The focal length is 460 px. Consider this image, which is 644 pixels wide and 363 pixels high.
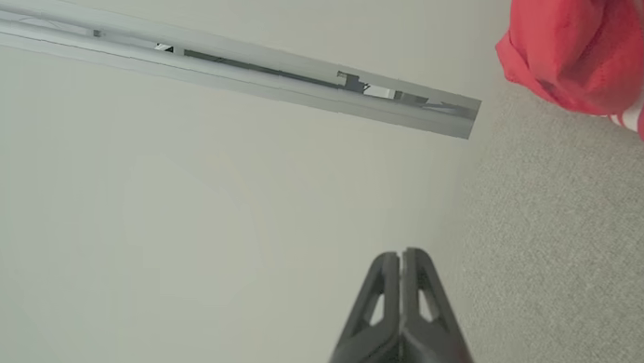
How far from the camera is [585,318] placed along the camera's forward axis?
219mm

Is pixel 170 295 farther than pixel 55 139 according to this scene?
Yes

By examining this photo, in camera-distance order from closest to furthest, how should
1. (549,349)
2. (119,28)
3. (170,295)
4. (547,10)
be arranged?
(547,10), (549,349), (119,28), (170,295)

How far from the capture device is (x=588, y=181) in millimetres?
244

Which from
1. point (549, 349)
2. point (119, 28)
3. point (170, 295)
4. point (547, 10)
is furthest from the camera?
point (170, 295)

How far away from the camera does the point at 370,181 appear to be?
0.845 metres

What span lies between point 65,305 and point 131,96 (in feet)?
1.570

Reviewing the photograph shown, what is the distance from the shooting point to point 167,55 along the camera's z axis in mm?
786

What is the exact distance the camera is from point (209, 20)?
757 millimetres

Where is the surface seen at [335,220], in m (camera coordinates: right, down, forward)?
(0.024, 0.075, 0.883)

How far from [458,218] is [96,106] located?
640 millimetres

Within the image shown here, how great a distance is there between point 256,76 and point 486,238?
1.757ft

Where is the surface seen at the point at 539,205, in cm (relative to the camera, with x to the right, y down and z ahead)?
(14.4, 1.5, 29.0)

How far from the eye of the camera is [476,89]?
76.0 cm

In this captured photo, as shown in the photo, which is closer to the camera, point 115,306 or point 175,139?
point 175,139

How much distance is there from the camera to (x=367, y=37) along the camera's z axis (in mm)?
746

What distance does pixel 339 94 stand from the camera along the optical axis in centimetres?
79.2

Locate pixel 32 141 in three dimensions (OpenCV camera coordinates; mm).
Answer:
(-477, -62, 850)

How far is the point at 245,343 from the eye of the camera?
3.359ft

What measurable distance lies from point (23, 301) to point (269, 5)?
765 millimetres

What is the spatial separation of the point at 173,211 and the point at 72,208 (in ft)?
0.573

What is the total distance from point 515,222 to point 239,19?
57.7 cm

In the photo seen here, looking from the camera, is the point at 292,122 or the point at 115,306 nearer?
the point at 292,122
